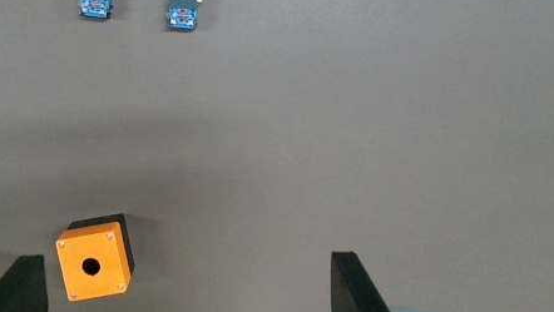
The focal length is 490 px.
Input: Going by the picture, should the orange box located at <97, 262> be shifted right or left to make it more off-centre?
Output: left
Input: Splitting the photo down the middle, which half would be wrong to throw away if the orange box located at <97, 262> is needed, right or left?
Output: left
